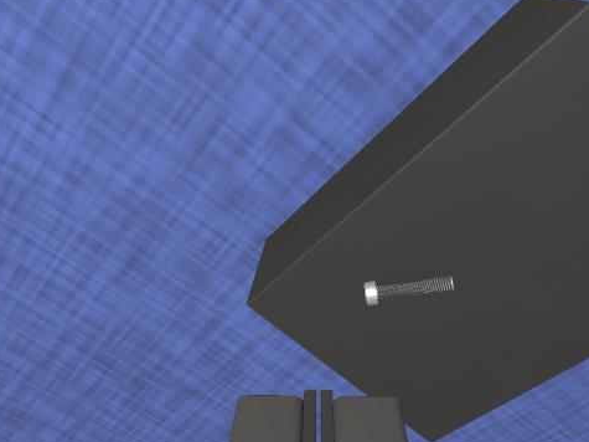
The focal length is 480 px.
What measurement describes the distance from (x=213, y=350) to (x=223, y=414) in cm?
5.8

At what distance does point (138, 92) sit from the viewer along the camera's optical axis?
223 millimetres

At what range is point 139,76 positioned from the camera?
0.219m

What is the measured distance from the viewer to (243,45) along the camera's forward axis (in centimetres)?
20.8

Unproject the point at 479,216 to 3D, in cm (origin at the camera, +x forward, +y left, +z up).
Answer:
(17.3, -6.7, 0.2)

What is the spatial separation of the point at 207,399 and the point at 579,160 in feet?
0.860

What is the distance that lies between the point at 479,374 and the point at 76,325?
236 millimetres

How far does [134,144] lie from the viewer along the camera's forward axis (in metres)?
0.236

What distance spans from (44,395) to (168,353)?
4.22 inches

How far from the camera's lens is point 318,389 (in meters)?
0.304

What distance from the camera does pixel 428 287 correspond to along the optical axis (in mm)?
182

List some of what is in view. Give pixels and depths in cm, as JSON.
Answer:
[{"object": "box", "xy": [502, 212], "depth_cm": 17.1}, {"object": "bolt", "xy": [406, 288], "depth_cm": 18.4}]

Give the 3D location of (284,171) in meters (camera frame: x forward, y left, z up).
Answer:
(0.234, 0.005, 0.024)

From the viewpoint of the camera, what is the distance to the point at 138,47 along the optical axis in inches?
8.40

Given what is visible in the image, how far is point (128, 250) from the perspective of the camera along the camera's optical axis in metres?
0.267
